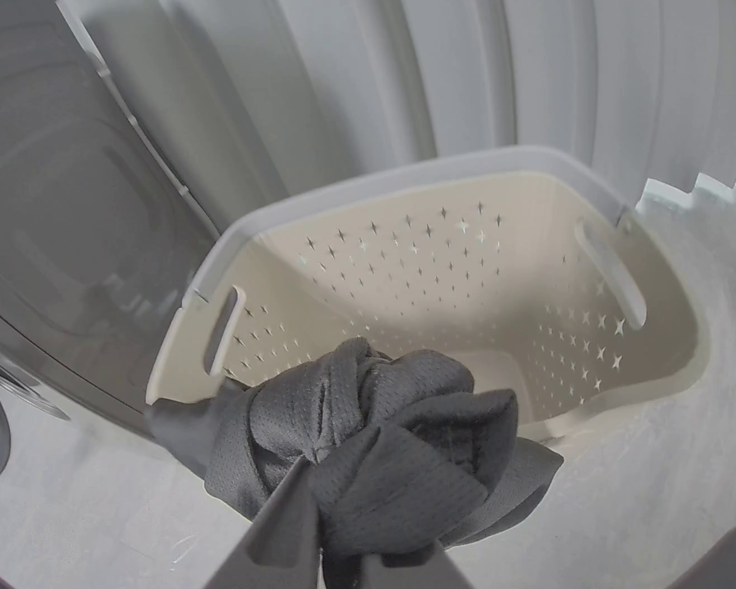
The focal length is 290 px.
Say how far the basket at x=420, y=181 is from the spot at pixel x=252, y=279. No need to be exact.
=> 22 cm
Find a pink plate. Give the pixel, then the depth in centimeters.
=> I can't find the pink plate in this picture.
